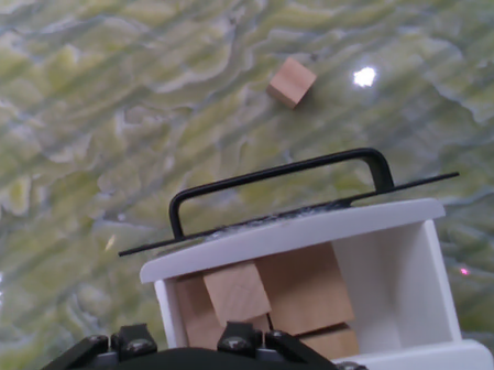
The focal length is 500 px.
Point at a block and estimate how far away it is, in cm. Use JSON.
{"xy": [293, 80], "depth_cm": 43.1}
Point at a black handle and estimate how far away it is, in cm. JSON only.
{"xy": [368, 154], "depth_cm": 32.5}
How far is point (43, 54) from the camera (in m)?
0.467
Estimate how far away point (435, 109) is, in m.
0.456
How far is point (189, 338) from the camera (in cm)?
33.4
